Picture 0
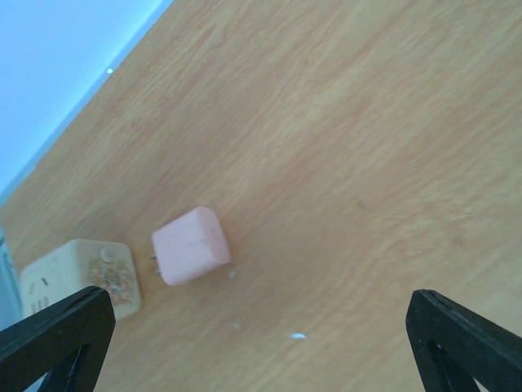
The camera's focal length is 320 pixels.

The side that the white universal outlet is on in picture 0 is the left.
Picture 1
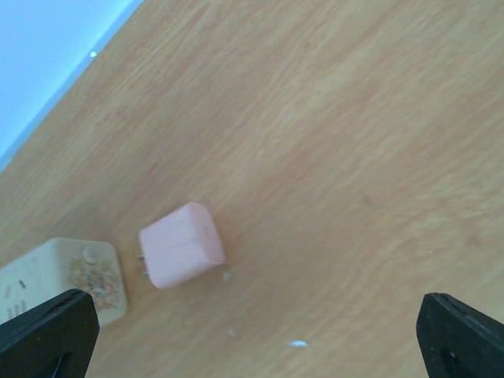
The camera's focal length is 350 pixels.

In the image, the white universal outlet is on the left.
